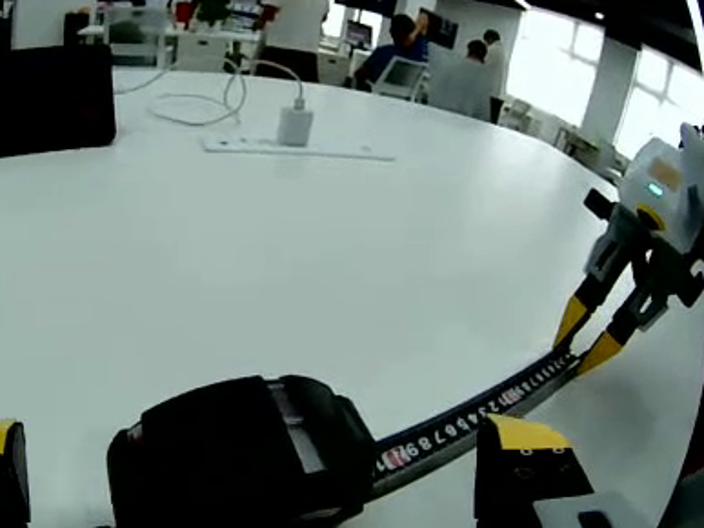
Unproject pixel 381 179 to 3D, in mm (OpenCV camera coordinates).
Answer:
(40, -110, 501)

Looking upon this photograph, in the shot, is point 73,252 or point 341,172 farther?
point 341,172

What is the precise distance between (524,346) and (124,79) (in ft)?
2.808

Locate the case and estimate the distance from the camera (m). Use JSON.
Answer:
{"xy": [239, 476], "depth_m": 0.080}

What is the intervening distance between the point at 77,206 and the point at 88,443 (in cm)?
22.2

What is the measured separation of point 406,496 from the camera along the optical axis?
16.8cm

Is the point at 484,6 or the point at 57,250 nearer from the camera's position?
the point at 57,250

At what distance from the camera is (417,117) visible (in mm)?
1001

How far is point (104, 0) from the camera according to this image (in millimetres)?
3706

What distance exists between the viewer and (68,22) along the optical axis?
3044 mm

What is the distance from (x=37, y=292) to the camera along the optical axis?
0.604 ft

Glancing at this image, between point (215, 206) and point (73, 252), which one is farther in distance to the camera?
point (215, 206)

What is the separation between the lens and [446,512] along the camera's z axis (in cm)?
16.4

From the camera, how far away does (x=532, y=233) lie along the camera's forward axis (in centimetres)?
50.9

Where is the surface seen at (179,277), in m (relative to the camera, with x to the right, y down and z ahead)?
(-0.116, 0.010, 0.243)

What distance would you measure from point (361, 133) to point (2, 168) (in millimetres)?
572

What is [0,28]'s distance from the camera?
8.978 ft

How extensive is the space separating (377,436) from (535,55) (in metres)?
6.242
